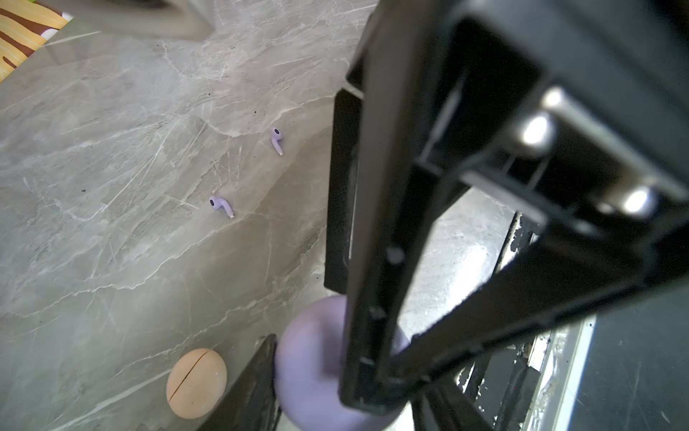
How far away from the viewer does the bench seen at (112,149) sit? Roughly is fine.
31 centimeters

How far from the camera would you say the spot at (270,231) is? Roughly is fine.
27 centimeters

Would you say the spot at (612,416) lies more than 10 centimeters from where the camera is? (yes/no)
yes

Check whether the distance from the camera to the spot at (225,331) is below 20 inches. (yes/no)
yes

